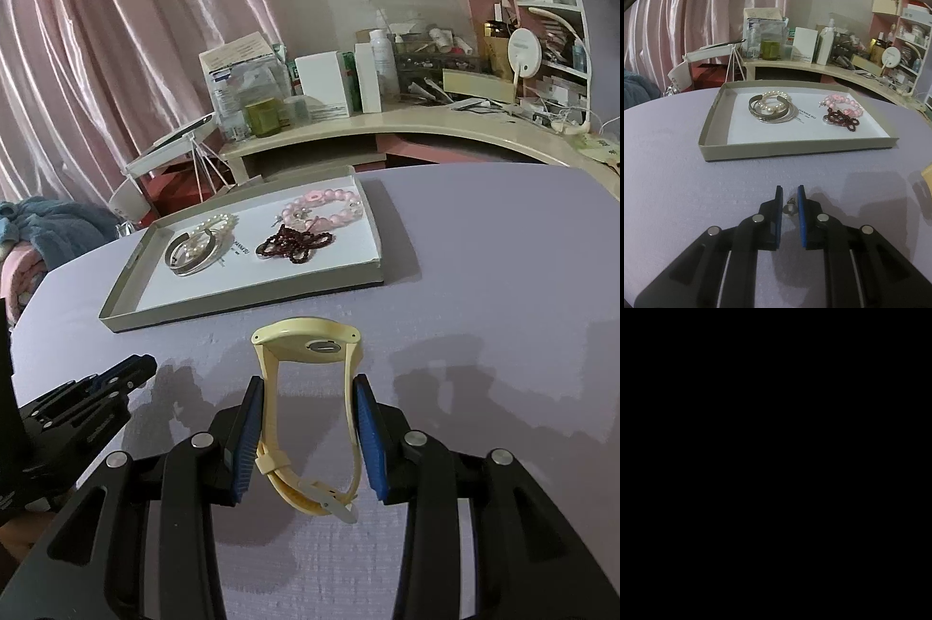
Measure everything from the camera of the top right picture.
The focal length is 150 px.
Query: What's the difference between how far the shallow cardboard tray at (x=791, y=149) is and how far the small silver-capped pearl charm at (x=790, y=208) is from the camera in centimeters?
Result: Roughly 4 centimetres
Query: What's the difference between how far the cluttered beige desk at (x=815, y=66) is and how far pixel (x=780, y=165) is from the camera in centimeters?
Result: Roughly 42 centimetres
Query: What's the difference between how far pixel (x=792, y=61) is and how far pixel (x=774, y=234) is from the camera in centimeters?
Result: Roughly 54 centimetres
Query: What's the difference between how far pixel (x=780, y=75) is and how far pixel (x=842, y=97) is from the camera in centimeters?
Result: Roughly 34 centimetres
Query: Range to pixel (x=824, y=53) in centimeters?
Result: Roughly 59 centimetres
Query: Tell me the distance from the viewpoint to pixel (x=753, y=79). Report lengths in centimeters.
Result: Roughly 57 centimetres
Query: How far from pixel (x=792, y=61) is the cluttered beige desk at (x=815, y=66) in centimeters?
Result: Roughly 12 centimetres
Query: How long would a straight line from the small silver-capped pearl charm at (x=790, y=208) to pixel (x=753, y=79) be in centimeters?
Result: Roughly 59 centimetres
